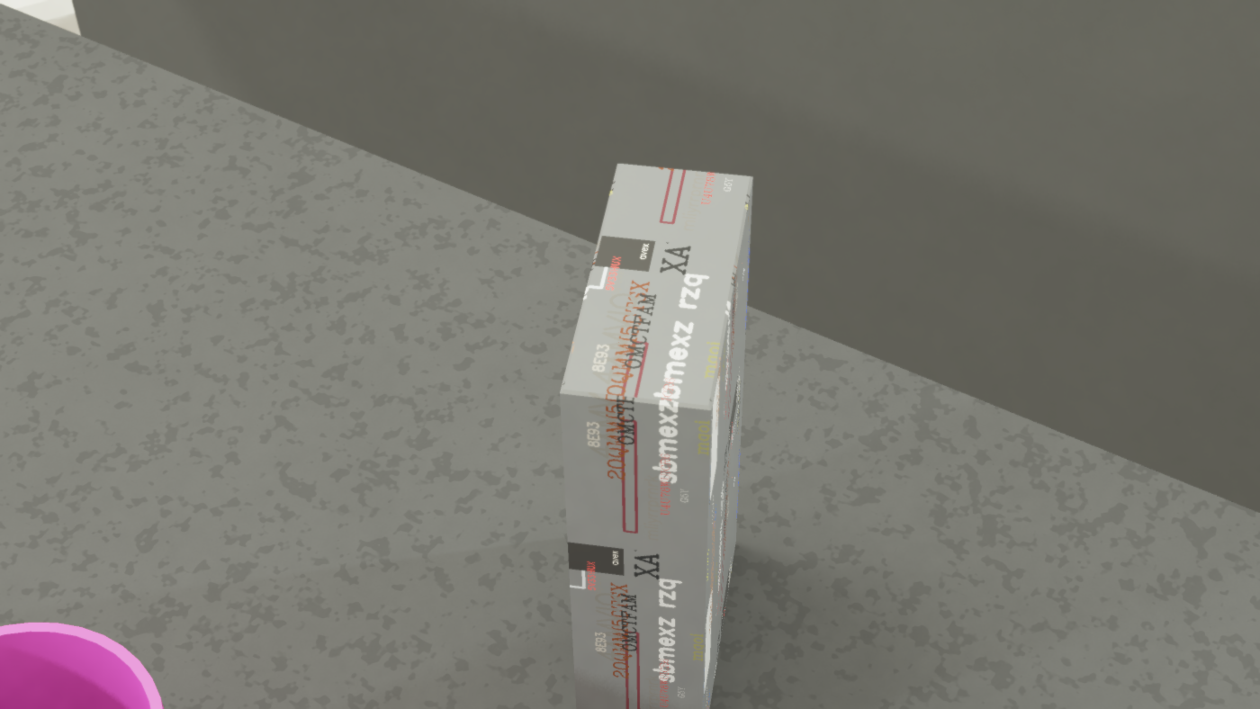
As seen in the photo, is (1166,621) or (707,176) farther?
(1166,621)

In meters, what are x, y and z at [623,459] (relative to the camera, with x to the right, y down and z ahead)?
(-0.002, 0.027, 0.516)

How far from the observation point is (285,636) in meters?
0.65

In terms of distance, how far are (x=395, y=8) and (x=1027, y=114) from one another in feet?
1.29

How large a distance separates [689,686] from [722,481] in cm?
6.5

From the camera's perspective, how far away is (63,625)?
0.54m

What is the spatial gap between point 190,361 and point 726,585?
0.748 ft

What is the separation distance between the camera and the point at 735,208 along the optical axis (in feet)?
1.80

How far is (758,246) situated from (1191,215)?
26.4cm

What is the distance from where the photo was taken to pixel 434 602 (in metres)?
0.66

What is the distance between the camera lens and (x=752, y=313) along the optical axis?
2.476ft

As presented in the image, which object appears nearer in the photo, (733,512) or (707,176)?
(707,176)

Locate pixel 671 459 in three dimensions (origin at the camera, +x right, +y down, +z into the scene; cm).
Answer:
(1.1, 2.7, 51.3)

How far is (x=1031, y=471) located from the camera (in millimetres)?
699

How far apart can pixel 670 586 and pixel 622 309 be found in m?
0.08

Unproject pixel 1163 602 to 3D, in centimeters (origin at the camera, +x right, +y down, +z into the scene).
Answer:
(17.8, 8.3, 65.9)

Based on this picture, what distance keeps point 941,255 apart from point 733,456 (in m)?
0.47

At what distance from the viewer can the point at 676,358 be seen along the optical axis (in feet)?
1.67

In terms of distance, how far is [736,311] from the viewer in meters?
0.55

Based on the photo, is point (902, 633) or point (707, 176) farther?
point (902, 633)

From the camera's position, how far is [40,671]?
1.821 ft
